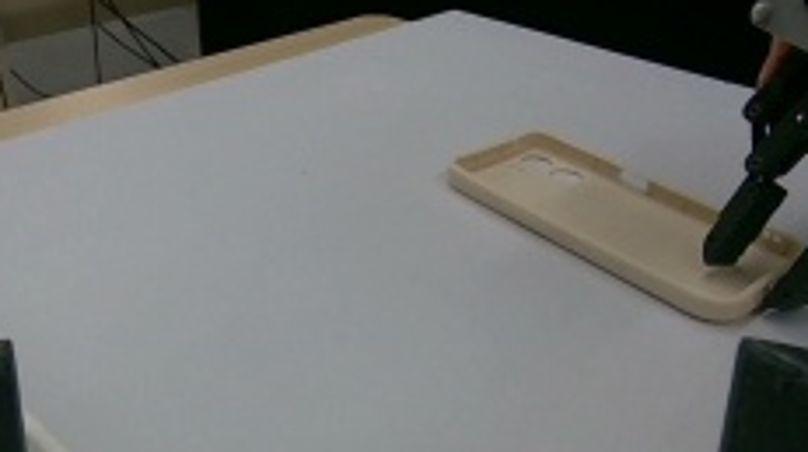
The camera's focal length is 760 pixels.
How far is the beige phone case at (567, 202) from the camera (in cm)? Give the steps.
Real span ≈ 16.9 cm
Edge pixels: (458, 157), (771, 288)
Span in the image = √((771 − 458)² + (288 − 157)²) = 339 px
Depth = focal length × real span ÷ span in the image = 760 × 16.9 ÷ 339 = 37.9 cm
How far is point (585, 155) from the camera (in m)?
0.434
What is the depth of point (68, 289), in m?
0.328
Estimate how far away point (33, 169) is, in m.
0.421
